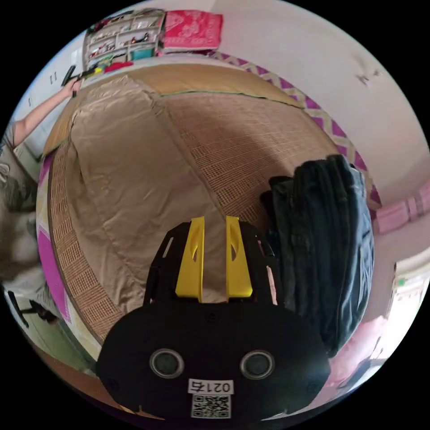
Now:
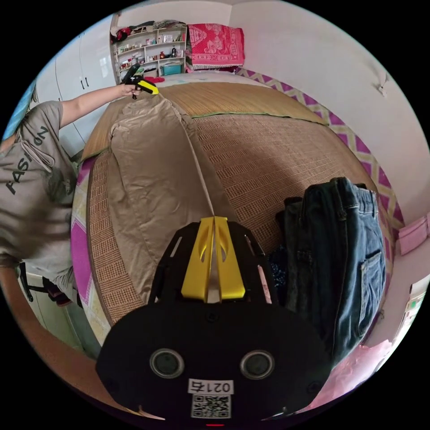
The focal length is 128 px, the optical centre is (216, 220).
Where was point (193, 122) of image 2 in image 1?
[162, 100]
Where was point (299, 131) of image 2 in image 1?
[276, 112]
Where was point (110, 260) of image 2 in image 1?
[79, 270]
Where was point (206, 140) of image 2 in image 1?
[177, 117]
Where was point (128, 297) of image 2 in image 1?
[107, 310]
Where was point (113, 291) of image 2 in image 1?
[90, 305]
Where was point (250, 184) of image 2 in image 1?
[229, 163]
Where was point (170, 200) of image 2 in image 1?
[138, 187]
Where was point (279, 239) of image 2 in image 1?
[266, 222]
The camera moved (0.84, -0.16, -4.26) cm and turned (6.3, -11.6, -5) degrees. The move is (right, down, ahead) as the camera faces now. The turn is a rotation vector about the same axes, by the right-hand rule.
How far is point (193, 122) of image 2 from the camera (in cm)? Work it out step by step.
Match in image 1: (162, 100)
Lens distortion: too large to triangulate
Depth by eye ~ 39.2 cm
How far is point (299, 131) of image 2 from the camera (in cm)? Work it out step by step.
Match in image 1: (276, 112)
Lens distortion: too large to triangulate
Depth by eye ~ 51.0 cm
